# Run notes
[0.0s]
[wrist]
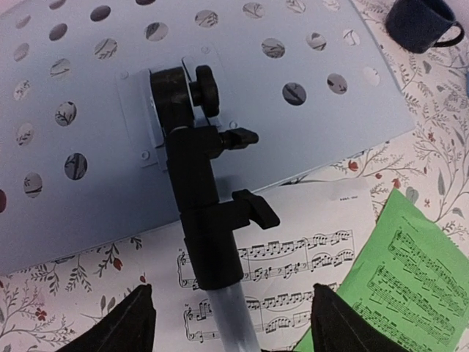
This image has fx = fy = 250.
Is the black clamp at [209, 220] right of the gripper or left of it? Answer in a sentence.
I'm going with left.

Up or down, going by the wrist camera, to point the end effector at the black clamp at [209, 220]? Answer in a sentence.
I'd say up.

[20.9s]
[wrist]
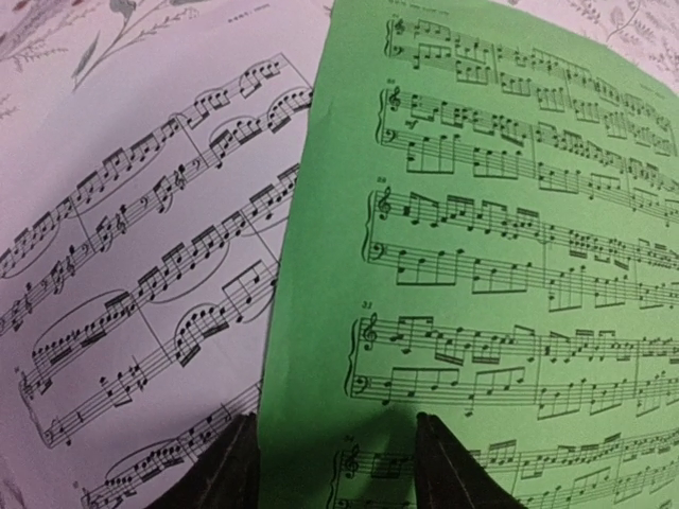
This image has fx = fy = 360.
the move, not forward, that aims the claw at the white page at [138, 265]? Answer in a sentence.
Adjust 6.4 centimetres to the left and 3.7 centimetres up.

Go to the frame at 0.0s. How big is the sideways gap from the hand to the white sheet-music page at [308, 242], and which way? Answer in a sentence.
It's 6.4 centimetres to the right.

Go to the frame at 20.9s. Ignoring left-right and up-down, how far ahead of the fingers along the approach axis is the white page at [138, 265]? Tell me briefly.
3.0 centimetres more.

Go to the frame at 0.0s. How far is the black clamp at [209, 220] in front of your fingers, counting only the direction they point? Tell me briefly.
Around 3.1 centimetres to go.

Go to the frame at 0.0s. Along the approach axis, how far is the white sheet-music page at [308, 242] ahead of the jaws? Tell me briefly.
Looks like 9.3 centimetres.

